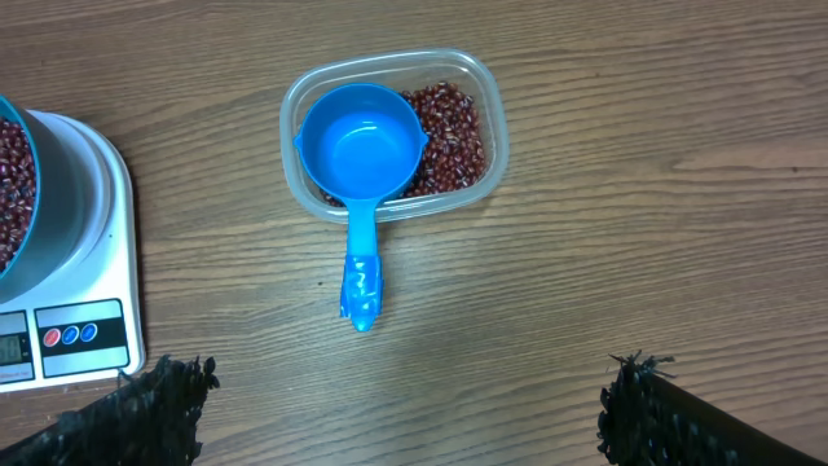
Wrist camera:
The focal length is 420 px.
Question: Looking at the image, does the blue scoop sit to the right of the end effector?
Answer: no

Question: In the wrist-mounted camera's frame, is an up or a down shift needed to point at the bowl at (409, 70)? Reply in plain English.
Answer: Up.

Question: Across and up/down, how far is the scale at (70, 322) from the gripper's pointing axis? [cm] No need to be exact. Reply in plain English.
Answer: Shift 27 cm to the left and 13 cm down.

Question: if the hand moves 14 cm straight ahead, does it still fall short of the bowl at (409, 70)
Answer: yes

